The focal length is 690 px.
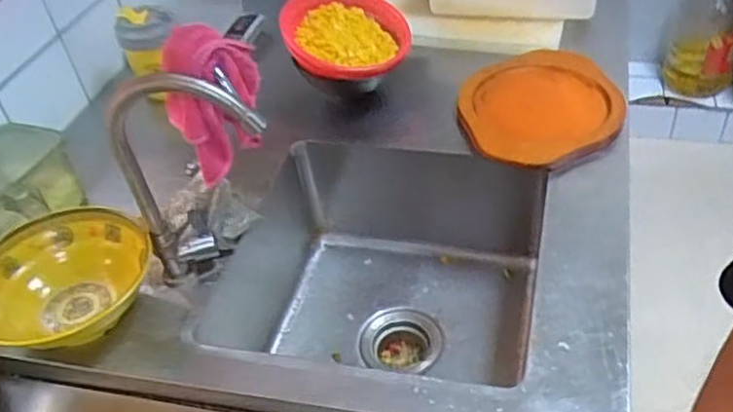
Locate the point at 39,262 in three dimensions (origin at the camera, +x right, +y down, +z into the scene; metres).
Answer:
(-0.357, 0.063, 0.792)

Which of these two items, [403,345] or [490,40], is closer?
[403,345]

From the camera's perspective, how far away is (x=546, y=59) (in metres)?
1.03

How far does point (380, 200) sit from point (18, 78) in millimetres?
526

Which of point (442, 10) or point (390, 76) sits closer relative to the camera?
point (390, 76)

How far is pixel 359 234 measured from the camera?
1047 mm

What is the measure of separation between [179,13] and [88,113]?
0.22 meters

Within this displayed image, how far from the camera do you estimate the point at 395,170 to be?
0.96 m

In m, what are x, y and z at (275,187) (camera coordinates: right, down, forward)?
(-0.124, -0.025, 0.983)

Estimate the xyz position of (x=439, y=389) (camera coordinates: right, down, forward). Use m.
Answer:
(0.071, 0.176, 0.655)

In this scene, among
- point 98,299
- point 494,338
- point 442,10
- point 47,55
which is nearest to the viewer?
point 98,299

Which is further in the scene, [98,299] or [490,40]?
[490,40]

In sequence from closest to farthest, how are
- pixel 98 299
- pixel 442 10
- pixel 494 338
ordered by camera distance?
pixel 98 299, pixel 494 338, pixel 442 10

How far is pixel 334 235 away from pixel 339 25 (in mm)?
304

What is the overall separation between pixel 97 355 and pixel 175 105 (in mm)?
269

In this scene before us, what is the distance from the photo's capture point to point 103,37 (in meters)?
1.09

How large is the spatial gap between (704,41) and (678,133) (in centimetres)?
28.5

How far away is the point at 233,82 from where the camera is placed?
714mm

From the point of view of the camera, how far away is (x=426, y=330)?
3.155ft

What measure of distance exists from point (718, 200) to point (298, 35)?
138.5 centimetres

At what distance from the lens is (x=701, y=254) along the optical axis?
1806mm

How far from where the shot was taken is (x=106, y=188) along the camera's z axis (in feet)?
3.83

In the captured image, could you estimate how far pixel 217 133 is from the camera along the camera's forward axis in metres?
0.71
